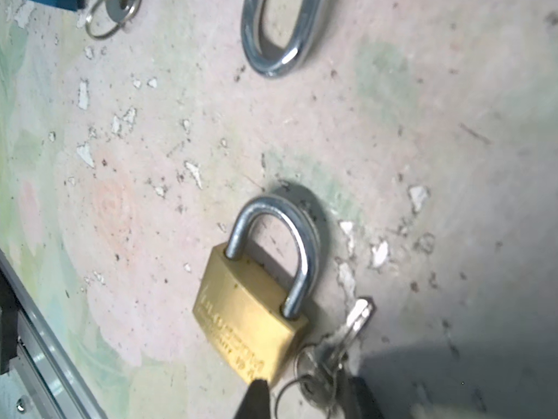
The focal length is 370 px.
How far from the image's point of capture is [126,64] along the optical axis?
141 mm

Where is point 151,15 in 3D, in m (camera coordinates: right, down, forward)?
(-0.043, -0.063, 0.126)

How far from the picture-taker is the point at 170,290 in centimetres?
14.8

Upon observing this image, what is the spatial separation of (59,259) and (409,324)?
0.649 feet

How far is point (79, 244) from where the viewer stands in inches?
7.63

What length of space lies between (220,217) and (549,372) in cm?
9.2

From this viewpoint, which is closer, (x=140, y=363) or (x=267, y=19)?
(x=267, y=19)

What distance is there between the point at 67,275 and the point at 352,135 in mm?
186

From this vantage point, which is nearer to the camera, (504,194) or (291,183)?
(504,194)

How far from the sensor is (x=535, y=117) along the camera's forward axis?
62mm

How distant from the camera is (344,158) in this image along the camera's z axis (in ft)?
0.291

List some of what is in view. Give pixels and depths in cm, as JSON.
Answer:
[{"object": "brass padlock", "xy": [252, 315], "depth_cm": 10.4}]

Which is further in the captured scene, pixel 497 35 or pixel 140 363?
pixel 140 363

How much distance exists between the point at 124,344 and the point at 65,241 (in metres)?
0.064

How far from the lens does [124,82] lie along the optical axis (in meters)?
0.143

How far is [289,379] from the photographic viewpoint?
4.50 inches

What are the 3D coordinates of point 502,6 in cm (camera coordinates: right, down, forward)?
(4.1, -3.4, 6.2)

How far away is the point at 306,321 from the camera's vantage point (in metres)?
0.102
